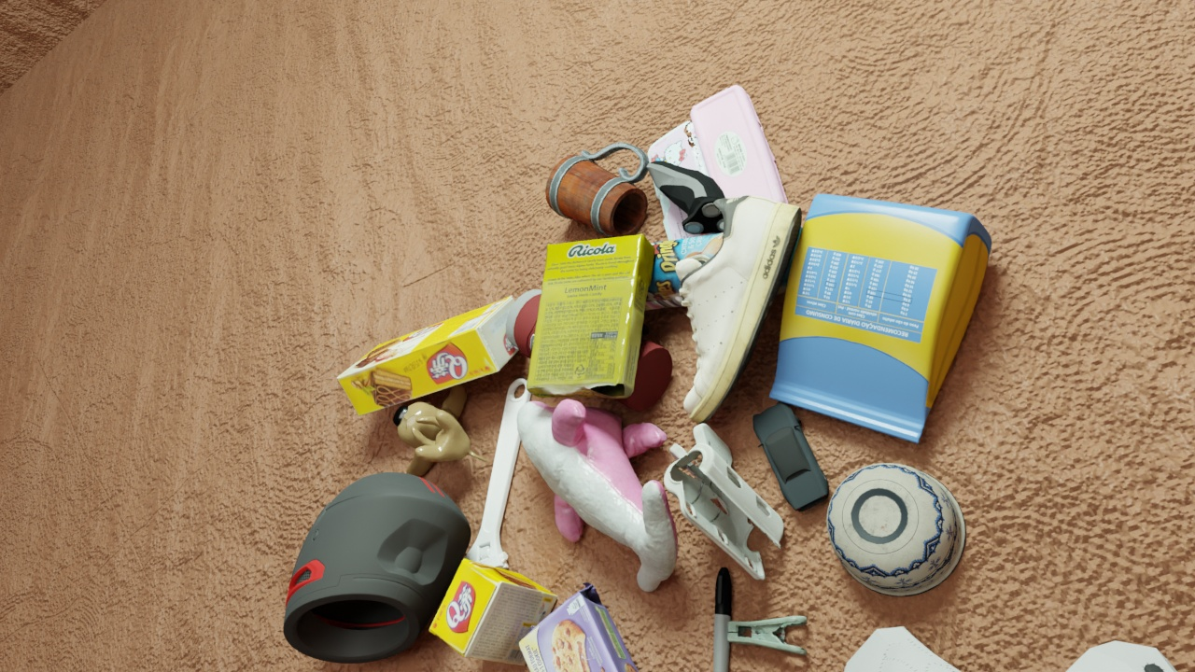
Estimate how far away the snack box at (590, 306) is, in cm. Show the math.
Edges: (600, 238), (577, 394)
True span across the view ≈ 16.9 cm
Apparent span = √((600 - 577)² + (394 - 238)²) = 158 px
Focal length ≈ 860 px
Distance from the camera = focal length × true span / apparent span = 860 × 16.9 / 158 = 92.0 cm
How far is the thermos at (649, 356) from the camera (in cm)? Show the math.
Edges: (515, 306), (669, 383)
True span across the view ≈ 20.0 cm
Apparent span = √((669 - 515)² + (383 - 306)²) = 172 px
Distance from the camera = focal length × true span / apparent span = 860 × 20.0 / 172 = 100.0 cm
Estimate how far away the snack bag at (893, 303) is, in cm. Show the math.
Edges: (912, 205), (846, 422)
True span across the view ≈ 21.5 cm
Apparent span = √((912 - 846)² + (422 - 205)²) = 227 px
Distance from the camera = focal length × true span / apparent span = 860 × 21.5 / 227 = 81.5 cm
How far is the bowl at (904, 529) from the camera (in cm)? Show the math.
Edges: (826, 529), (965, 529)
True span across the view ≈ 12.0 cm
Apparent span = 965 - 826 = 139 px
Distance from the camera = focal length × true span / apparent span = 860 × 12.0 / 139 = 74.2 cm
